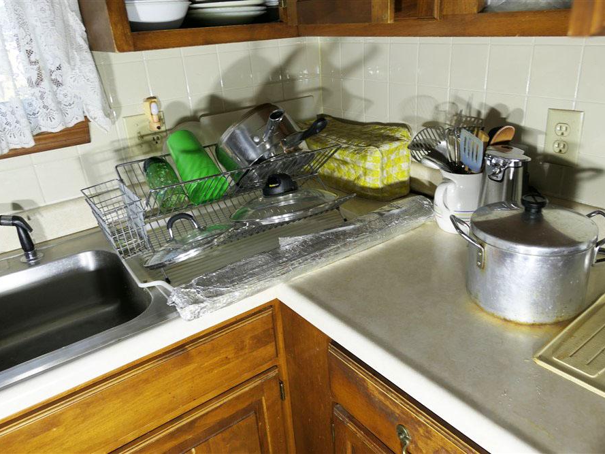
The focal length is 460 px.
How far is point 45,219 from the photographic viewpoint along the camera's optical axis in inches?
48.5

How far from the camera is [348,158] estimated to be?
1.29 meters

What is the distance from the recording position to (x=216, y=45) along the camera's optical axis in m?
1.38

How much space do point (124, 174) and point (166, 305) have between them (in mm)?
576

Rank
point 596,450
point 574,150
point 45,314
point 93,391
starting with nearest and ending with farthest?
point 596,450 < point 93,391 < point 574,150 < point 45,314

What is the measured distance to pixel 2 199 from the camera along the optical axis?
1.19 m

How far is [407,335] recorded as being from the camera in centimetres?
78

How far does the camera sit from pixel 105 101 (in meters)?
1.22

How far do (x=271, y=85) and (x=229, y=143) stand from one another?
1.53ft

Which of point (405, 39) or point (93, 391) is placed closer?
point (93, 391)

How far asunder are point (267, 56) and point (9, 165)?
80 centimetres

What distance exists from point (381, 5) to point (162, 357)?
32.4 inches

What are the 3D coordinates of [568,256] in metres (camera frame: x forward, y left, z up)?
(0.71, -0.42, -0.05)

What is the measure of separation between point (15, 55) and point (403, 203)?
0.97m

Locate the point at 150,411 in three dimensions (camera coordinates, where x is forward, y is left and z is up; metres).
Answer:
(0.88, 0.29, -0.35)

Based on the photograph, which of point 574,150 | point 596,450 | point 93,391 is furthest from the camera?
point 574,150

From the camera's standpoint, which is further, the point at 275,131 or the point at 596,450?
the point at 275,131

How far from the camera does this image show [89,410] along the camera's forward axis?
2.67 feet

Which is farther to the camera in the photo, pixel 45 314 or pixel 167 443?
pixel 45 314

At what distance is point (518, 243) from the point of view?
723 mm

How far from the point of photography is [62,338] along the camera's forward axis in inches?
44.1

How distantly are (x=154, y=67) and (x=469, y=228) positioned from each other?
96cm

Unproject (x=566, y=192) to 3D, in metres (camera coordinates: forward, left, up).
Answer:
(1.02, -0.59, 0.08)
